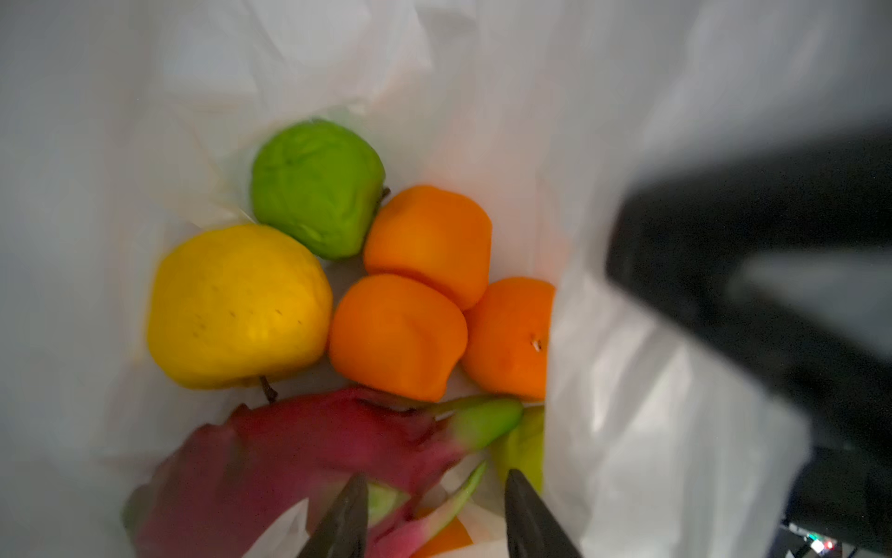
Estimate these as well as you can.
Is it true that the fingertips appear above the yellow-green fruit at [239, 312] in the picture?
No
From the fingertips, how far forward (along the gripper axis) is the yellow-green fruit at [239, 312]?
0.051m
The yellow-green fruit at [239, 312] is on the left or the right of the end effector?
Left
